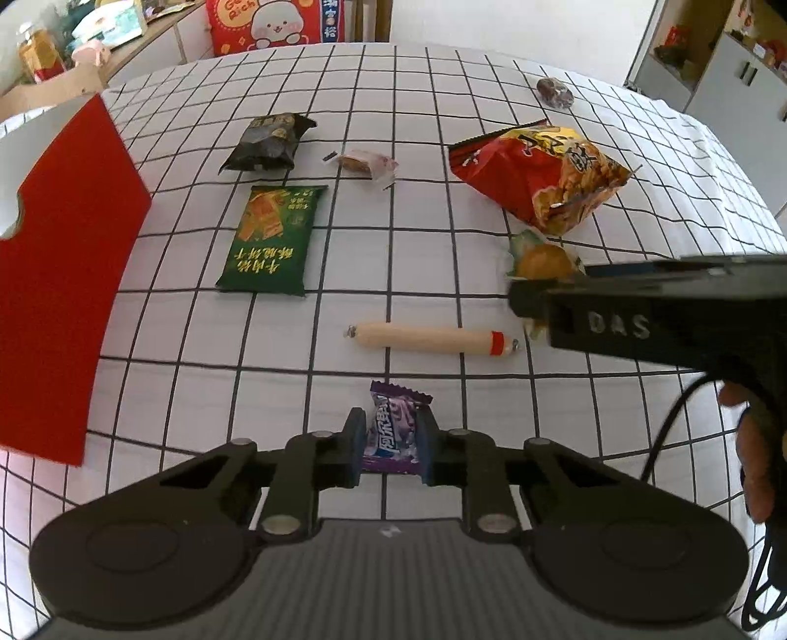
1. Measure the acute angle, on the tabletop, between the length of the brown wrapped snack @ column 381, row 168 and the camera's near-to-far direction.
65 degrees.
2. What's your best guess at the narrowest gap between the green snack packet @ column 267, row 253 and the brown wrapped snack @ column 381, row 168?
2.8 cm.
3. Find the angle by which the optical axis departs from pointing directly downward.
27 degrees.
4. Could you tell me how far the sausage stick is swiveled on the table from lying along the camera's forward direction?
90 degrees.
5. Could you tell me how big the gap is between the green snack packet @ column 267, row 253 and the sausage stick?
3.4 cm.
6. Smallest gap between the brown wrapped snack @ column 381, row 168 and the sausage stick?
10.5 cm.
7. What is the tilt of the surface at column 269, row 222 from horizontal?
3 degrees.
